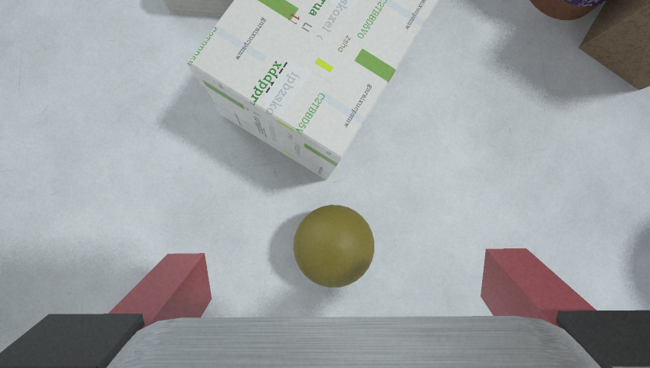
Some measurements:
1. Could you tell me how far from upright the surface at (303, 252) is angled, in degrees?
37 deg
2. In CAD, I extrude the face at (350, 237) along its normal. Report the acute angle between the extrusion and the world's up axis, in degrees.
21 deg
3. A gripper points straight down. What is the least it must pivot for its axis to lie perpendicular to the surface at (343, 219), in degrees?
40 deg
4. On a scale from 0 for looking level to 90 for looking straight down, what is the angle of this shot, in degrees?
81 deg
